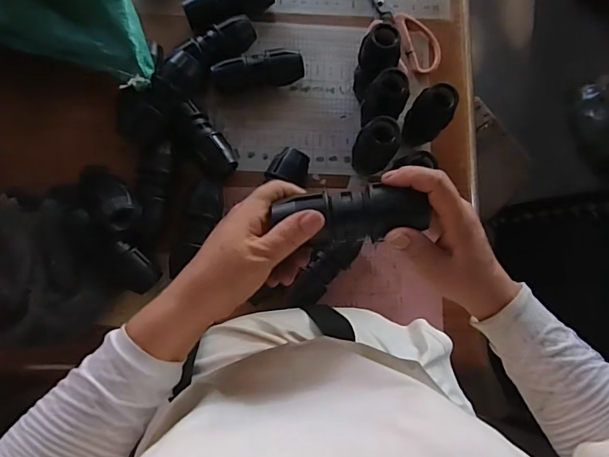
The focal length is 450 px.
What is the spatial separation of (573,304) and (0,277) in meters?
1.005

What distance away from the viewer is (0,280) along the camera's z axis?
1.674 ft

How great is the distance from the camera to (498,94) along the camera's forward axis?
1.442 meters

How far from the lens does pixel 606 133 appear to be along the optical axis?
4.381 feet

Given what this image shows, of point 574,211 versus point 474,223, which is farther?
point 574,211

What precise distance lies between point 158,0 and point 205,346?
18.62 inches

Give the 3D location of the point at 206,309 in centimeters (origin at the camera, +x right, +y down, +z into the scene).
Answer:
(-7.0, 5.8, 32.5)

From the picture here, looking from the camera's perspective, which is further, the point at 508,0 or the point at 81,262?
the point at 508,0

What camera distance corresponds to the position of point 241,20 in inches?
22.57

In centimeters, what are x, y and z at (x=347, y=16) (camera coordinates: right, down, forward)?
(6.0, -29.5, 63.0)

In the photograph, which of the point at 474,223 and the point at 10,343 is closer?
the point at 474,223

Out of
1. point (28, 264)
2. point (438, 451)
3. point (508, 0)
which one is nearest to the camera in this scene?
point (438, 451)

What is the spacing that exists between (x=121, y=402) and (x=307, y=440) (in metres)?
0.135

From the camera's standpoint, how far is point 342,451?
0.262 metres

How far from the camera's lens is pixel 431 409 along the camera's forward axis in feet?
0.929

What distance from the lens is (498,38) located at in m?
1.469

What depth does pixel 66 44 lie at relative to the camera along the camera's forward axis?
1.713 ft

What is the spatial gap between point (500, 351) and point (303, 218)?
19.3cm

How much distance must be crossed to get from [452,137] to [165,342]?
0.454m

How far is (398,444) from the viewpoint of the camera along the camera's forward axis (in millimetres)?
261

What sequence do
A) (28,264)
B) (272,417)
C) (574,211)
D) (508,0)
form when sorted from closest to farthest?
(272,417)
(28,264)
(574,211)
(508,0)

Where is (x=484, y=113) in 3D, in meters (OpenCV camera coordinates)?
(0.422, -0.269, 1.048)

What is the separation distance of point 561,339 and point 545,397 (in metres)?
0.047
